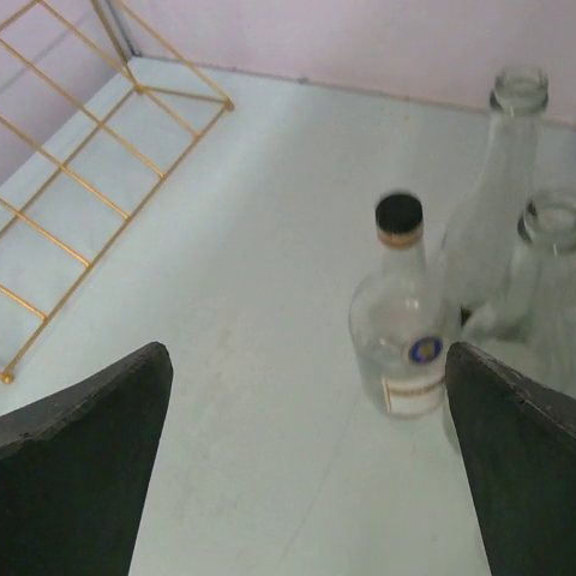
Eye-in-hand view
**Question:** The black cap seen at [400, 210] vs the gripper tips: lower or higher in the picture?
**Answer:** higher

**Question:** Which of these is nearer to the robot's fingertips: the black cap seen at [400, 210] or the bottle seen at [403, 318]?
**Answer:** black cap

